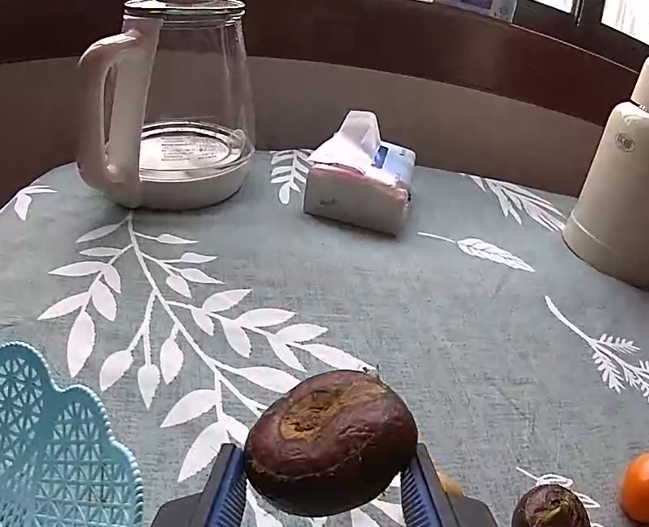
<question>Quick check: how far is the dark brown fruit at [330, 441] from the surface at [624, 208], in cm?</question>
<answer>roughly 49.1 centimeters</answer>
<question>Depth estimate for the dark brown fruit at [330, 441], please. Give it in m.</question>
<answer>About 0.100 meters from the camera.</answer>
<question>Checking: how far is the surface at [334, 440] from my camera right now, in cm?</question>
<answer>Roughly 10.0 centimeters from the viewpoint.</answer>
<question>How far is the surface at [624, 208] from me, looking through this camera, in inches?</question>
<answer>Somewhere near 18.1 inches.</answer>
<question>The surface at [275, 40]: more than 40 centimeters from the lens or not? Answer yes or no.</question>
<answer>Yes.</answer>
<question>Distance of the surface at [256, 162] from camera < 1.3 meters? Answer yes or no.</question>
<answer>Yes.</answer>
